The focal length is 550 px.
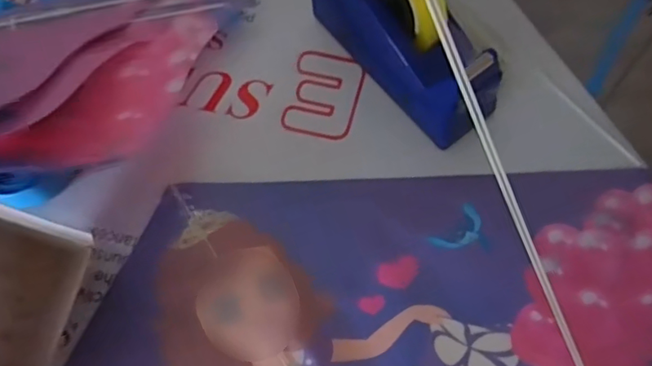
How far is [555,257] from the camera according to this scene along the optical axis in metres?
0.475

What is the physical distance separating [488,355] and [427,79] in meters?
0.246

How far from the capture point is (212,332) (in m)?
0.484

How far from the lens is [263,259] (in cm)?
50.2

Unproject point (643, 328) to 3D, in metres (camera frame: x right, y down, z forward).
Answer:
(0.279, 0.127, 0.443)

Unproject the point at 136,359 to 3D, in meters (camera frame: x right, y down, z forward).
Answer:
(-0.162, 0.154, 0.487)

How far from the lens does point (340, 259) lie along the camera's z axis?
0.499 metres

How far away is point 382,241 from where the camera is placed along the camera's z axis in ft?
1.646

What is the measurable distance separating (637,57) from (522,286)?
625mm

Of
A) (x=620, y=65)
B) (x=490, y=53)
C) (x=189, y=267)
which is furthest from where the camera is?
(x=620, y=65)

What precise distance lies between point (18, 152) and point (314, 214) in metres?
0.232

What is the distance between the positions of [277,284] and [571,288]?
0.264 metres

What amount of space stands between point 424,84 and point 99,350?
36.5 centimetres

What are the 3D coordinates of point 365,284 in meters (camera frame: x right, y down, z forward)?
(0.037, 0.092, 0.488)

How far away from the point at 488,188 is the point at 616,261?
136mm

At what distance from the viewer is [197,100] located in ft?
1.894

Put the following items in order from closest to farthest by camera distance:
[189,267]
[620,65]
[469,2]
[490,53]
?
[490,53] < [189,267] < [469,2] < [620,65]

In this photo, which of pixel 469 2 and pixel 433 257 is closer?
pixel 433 257

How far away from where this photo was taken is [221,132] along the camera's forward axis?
0.558 metres

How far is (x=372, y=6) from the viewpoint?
50.9 cm

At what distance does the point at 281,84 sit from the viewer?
579mm

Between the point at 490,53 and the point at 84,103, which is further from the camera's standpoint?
the point at 84,103

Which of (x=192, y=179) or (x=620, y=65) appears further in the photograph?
(x=620, y=65)
